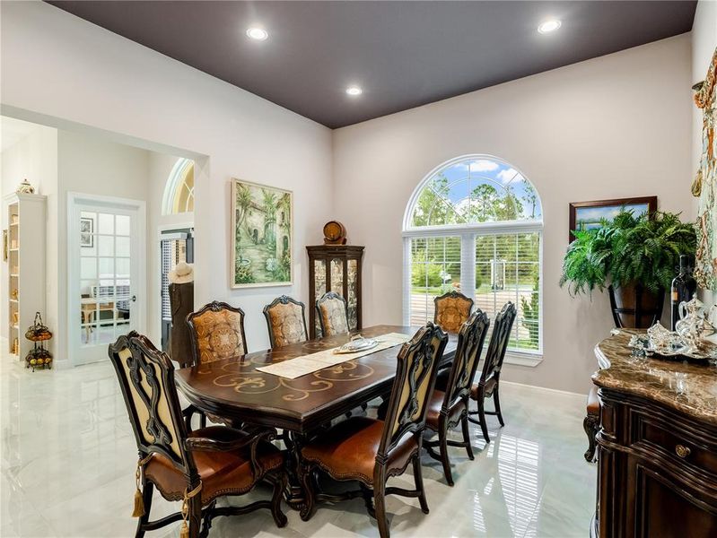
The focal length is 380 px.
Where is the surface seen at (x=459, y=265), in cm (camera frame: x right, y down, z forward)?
(128, -4, 488)

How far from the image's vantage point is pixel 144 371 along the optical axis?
165 centimetres

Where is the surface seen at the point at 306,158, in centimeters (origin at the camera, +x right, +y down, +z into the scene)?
(-74, -157, 543)

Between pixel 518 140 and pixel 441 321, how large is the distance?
7.31 ft

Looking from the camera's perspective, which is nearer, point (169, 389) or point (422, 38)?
point (169, 389)

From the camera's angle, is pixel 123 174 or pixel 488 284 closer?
pixel 488 284

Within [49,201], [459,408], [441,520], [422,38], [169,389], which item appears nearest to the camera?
[169,389]

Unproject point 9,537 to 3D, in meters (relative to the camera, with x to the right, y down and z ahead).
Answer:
(-1.83, 1.41, 2.01)

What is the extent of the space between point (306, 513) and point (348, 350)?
115 cm

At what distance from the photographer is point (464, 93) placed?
466cm

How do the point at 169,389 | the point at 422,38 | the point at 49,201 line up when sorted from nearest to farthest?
the point at 169,389
the point at 422,38
the point at 49,201

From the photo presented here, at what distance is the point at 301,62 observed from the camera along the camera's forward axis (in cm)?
389

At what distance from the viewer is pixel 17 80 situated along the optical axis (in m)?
2.83

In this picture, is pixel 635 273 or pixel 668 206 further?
pixel 668 206

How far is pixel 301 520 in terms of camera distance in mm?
2127

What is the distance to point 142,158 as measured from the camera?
6.26m

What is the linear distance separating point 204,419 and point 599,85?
4.75 metres

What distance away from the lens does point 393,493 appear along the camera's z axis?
2115 millimetres

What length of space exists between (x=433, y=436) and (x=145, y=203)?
572 cm

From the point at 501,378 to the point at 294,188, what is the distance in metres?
3.59

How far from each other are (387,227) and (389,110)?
5.14ft

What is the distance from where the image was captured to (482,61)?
390 centimetres

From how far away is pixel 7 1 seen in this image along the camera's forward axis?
2.78m
